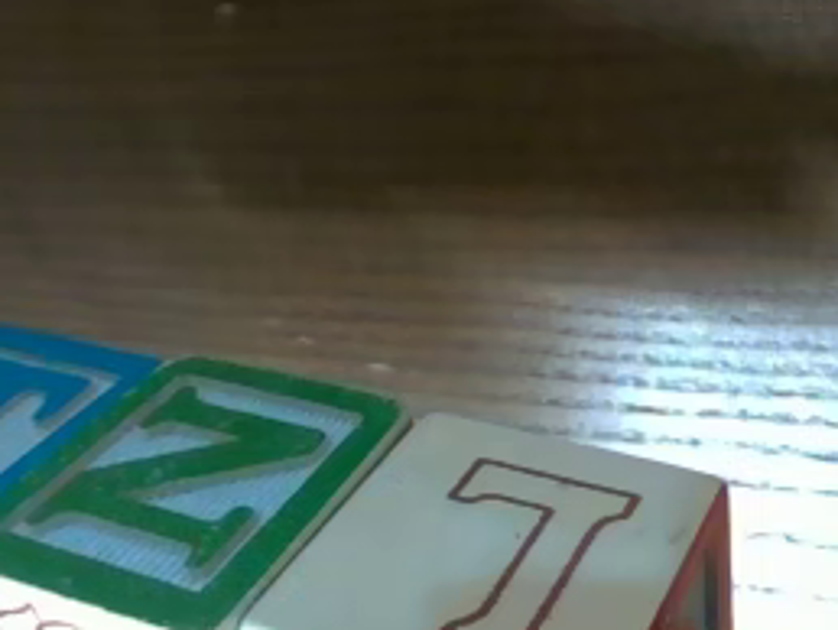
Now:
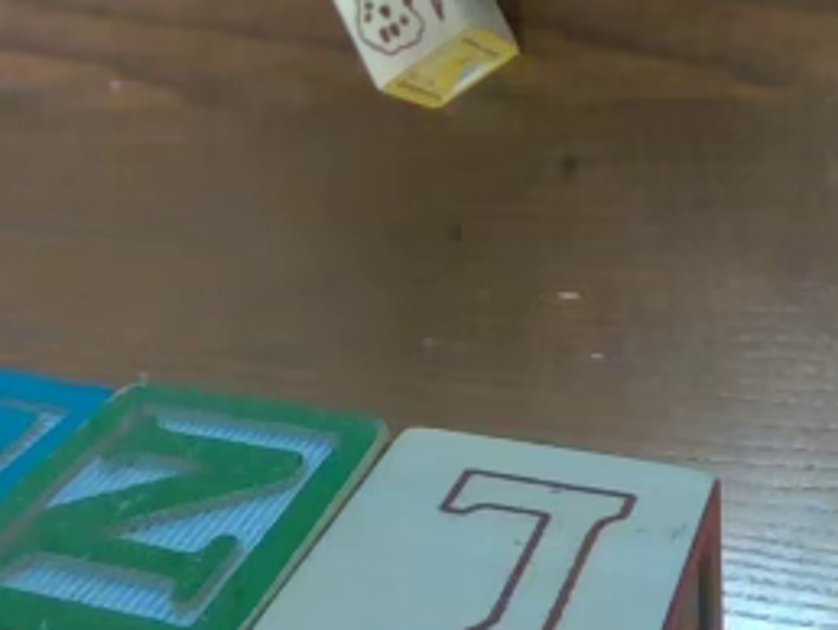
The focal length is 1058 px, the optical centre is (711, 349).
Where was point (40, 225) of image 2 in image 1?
out of view
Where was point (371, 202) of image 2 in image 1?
out of view
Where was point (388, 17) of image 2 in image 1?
out of view
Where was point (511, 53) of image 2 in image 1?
out of view
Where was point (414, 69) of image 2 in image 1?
out of view
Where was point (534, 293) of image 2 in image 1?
out of view
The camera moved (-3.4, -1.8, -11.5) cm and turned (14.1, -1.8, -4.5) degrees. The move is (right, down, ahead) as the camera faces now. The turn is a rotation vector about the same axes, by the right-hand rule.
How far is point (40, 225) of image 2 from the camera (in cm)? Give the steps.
Same point in image 1: out of view, so can't triangulate
Depth by eye ≈ 33.2 cm
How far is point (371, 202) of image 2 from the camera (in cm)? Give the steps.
Same point in image 1: out of view, so can't triangulate
Depth by eye ≈ 29.8 cm
